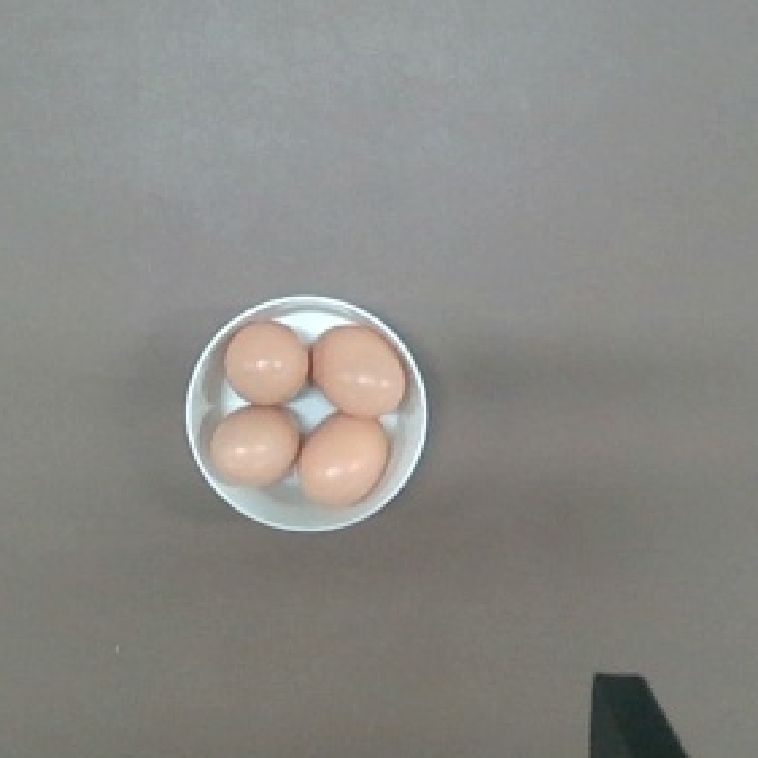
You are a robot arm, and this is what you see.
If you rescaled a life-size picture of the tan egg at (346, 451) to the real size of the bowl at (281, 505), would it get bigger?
yes
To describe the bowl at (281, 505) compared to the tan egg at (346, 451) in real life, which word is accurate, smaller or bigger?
bigger
